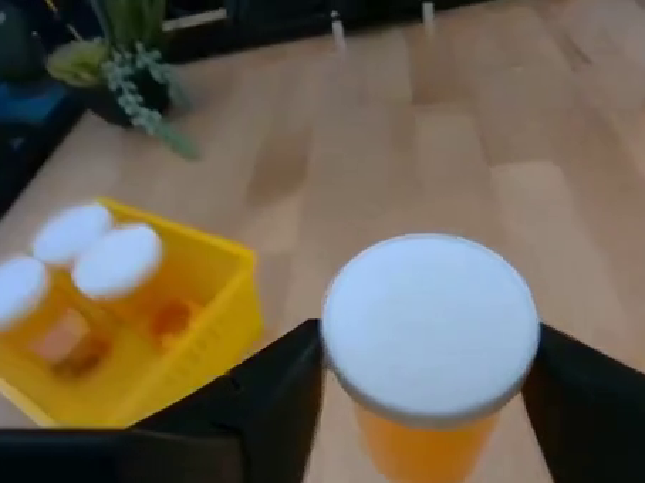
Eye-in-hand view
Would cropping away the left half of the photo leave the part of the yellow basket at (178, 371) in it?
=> No
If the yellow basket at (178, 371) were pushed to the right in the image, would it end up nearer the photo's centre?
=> Yes
